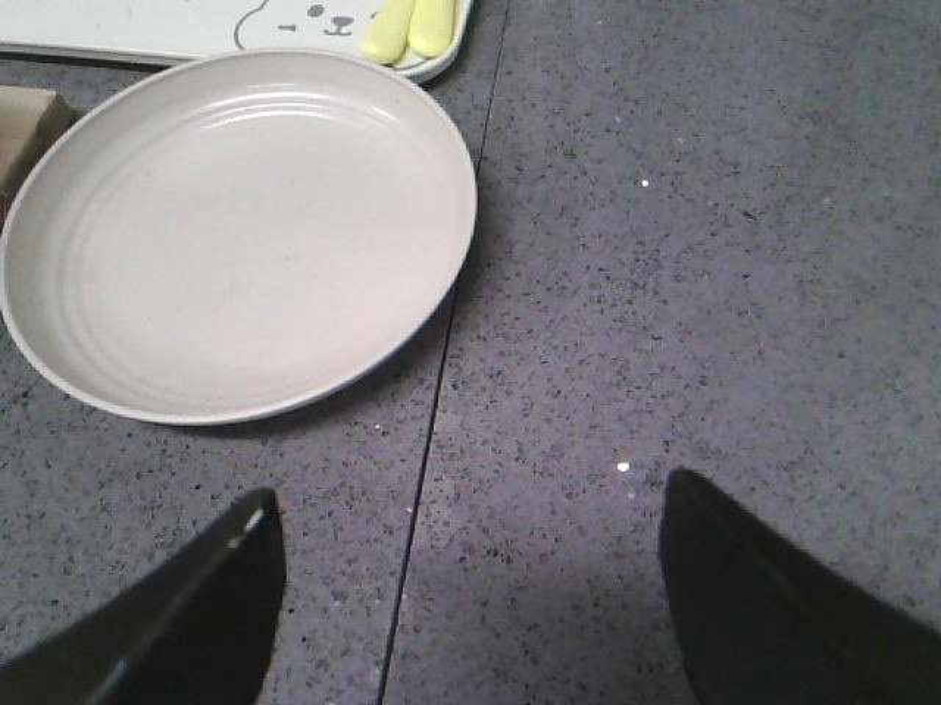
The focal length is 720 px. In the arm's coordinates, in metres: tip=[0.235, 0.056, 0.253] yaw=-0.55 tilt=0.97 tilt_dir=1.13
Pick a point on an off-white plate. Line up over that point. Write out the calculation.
Off-white plate: pixel (250, 226)
Where the gripper would land: (550, 675)
Offset right in the picture ≈ -0.119 m
Offset up in the picture ≈ 0.191 m
Picture right, in the arm's axes = (cos(yaw), sin(yaw)) = (cos(-0.55), sin(-0.55)) = (0.853, -0.523)
Picture up, in the arm's axes = (-sin(yaw), cos(yaw)) = (0.523, 0.853)
Move = offset right * picture right + offset up * picture up = -0.119 * (0.853, -0.523) + 0.191 * (0.523, 0.853) = (-0.002, 0.225) m
New position = tip + move = (0.235, 0.056) + (-0.002, 0.225) = (0.233, 0.281) m
Length of the move = sqrt((-0.002)^2 + 0.225^2) = 0.225 m
Lined up before moving (within 0.02 m)? 0.225 >= 0.02, so no
